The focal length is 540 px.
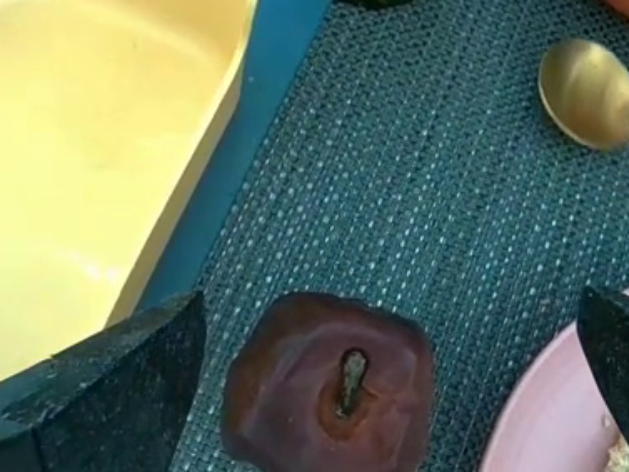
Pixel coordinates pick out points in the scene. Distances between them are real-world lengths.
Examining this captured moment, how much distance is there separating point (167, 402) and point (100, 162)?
15.8 cm

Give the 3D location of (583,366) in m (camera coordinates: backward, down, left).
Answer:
(-0.198, 0.049, -0.101)

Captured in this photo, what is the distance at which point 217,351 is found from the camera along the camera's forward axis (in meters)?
0.211

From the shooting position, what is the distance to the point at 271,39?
240 millimetres

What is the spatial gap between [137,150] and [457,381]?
0.159 metres

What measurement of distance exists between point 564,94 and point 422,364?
150 mm

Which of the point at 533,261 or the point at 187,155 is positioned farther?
the point at 533,261

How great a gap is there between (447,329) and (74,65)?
0.625ft

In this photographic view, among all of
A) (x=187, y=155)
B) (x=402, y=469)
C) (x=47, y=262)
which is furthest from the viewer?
(x=47, y=262)

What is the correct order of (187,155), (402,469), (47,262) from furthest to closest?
(47,262) → (187,155) → (402,469)

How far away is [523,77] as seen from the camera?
23.9 cm

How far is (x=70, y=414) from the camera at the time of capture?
0.067 meters

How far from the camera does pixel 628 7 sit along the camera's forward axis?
0.221 meters

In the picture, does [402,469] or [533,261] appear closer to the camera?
[402,469]

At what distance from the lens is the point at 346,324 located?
0.145 metres

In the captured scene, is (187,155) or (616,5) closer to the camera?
(187,155)

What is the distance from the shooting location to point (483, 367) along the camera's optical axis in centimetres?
21.1

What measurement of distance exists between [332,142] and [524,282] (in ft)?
0.327

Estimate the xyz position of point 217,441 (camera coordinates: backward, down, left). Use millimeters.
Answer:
(-204, 76, 35)

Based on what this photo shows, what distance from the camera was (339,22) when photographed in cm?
24.2

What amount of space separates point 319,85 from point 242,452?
154 mm

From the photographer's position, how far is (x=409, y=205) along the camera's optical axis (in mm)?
225

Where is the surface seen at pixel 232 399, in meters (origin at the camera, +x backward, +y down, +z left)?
(-0.147, 0.044, 0.022)
